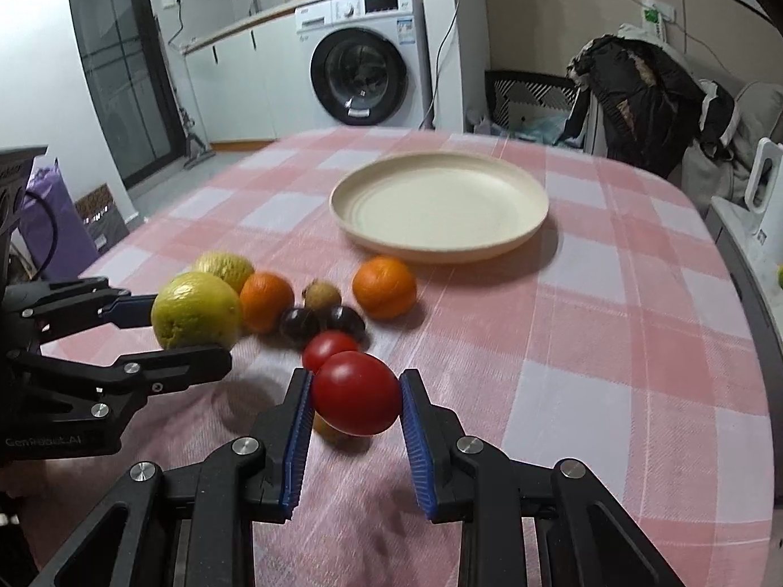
Operator: If this photo were rotated 90 degrees clockwise, would the wrinkled yellow fruit at pixel (196,309) be below or above the small red tomato at pixel (356,393)? Answer in JSON.
Robot: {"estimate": "above"}
Operator: Project the centers of the wrinkled yellow fruit at pixel (196,309) and the small red tomato at pixel (356,393) onto the image's horizontal axis. Which end of the resulting interval, left or right, comes from the small red tomato at pixel (356,393)? Answer in JSON.
Robot: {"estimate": "right"}
Operator: Suppose someone insists the small red tomato at pixel (356,393) is not closer to the camera than the wrinkled yellow fruit at pixel (196,309). Are they wrong or right? Answer in JSON.
Robot: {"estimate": "wrong"}
